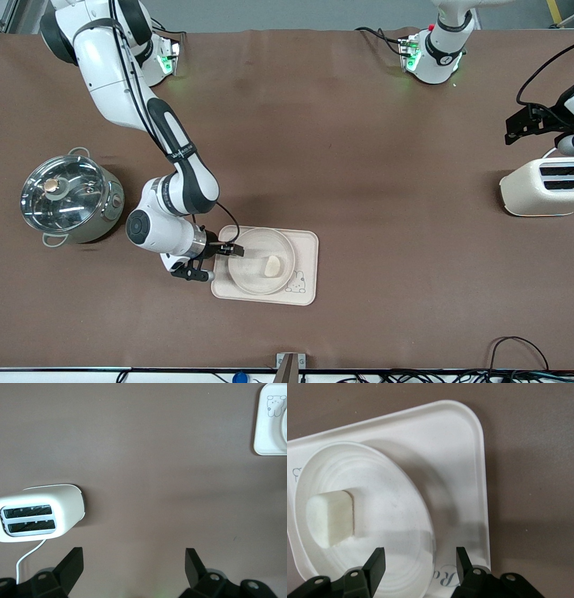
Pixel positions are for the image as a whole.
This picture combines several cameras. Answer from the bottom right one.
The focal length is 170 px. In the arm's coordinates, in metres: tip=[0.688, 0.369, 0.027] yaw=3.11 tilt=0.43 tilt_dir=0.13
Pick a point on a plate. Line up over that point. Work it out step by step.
Plate: at (395, 517)
Going straight down, the gripper lands at: (430, 543)
Offset right in the image ≈ -0.045 m
Offset up in the image ≈ 0.023 m
Image right, in the arm's axes = (cos(yaw), sin(yaw)) = (cos(3.11), sin(3.11)) = (-1.000, 0.032)
Image up, in the arm's axes = (-sin(yaw), cos(yaw)) = (-0.032, -1.000)
Move = offset right · image right + offset up · image up = -0.045 · (-1.000, 0.032) + 0.023 · (-0.032, -1.000) = (0.044, -0.024) m
Target = tip + move = (0.688, 0.369) + (0.044, -0.024) = (0.732, 0.345) m
Distance to move = √(0.044² + (-0.024)²) = 0.050 m
Lined up before the move (within 0.02 m)? 0.050 ≥ 0.02, so no
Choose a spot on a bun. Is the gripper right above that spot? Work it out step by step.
Bun: at (331, 517)
Going straight down, the gripper lands at: (430, 543)
Offset right in the image ≈ -0.107 m
Offset up in the image ≈ 0.026 m
Image right, in the arm's axes = (cos(yaw), sin(yaw)) = (cos(3.11), sin(3.11)) = (-1.000, 0.032)
Image up, in the arm's axes = (-sin(yaw), cos(yaw)) = (-0.032, -1.000)
Move = offset right · image right + offset up · image up = -0.107 · (-1.000, 0.032) + 0.026 · (-0.032, -1.000) = (0.106, -0.029) m
Target = tip + move = (0.688, 0.369) + (0.106, -0.029) = (0.794, 0.340) m
Distance to move = √(0.106² + (-0.029)²) = 0.110 m
Lined up (within 0.02 m)? 0.110 ≥ 0.02, so no
